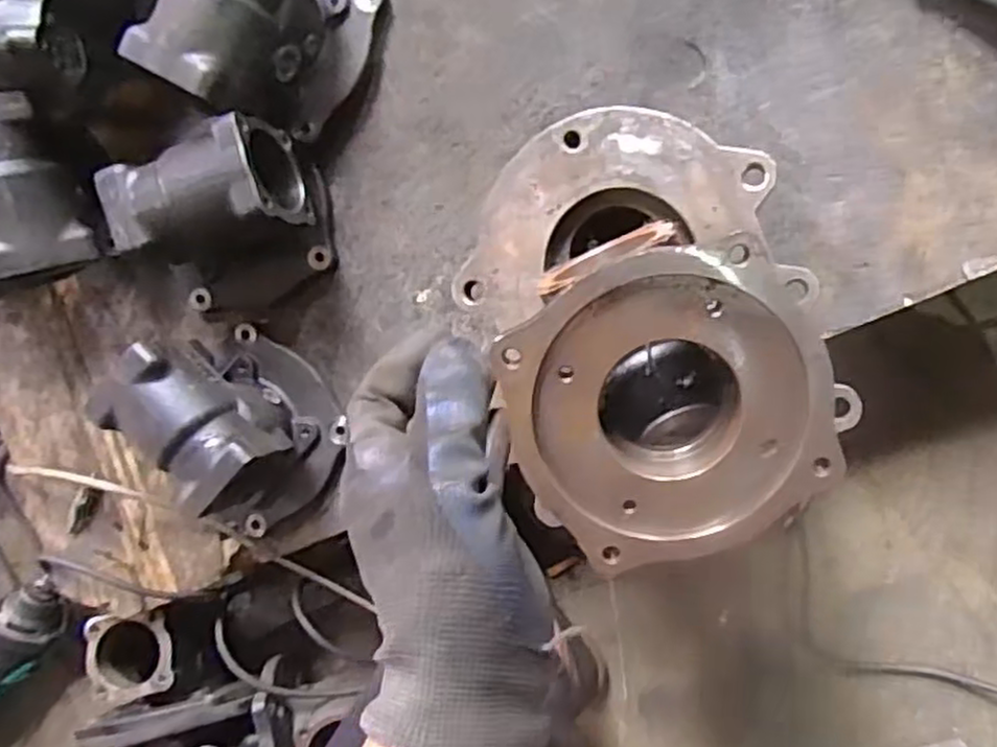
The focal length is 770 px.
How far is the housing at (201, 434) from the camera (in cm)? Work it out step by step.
Endpoints: (128, 346), (304, 525)
Actual size: about 19.9 cm
Apparent size = sqrt((304 - 128)^2 + (525 - 346)^2) = 251 px
Distance = focal length * actual size / apparent size = 770 * 19.9 / 251 = 61.0 cm
